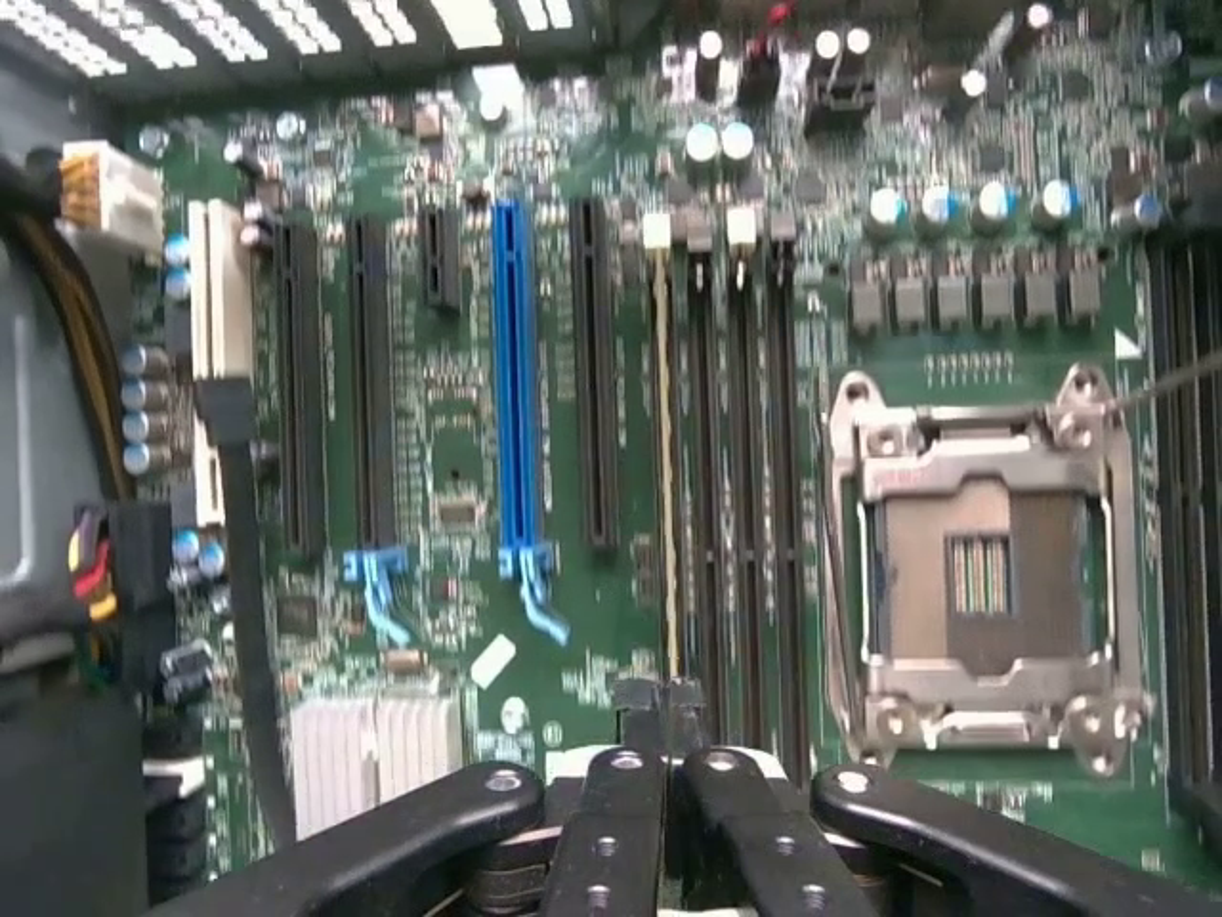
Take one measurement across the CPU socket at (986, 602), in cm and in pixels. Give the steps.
True size ≈ 8.4 cm
Edge pixels: (980, 407), (991, 745)
Size in the image = sqrt((991 - 980)^2 + (745 - 407)^2) = 338 px
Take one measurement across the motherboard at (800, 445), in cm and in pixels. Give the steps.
True size ≈ 27.2 cm
Edge pixels: (130, 445), (1163, 445)
Size in the image = 1163 - 130 = 1033 px
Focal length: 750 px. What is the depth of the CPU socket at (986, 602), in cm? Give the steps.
Depth = focal length * true size / size in the image = 750 * 8.4 / 338 = 18.6 cm
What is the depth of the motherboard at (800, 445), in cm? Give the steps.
Depth = focal length * true size / size in the image = 750 * 27.2 / 1033 = 19.7 cm
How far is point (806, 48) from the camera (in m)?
0.194
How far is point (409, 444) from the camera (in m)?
0.206
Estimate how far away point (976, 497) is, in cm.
18.6
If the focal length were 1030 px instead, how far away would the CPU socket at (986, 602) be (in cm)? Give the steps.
Depth = focal length * true size / size in the image = 1030 * 8.4 / 338 = 25.6 cm
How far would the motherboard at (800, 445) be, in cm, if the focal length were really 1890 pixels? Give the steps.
Depth = focal length * true size / size in the image = 1890 * 27.2 / 1033 = 49.8 cm
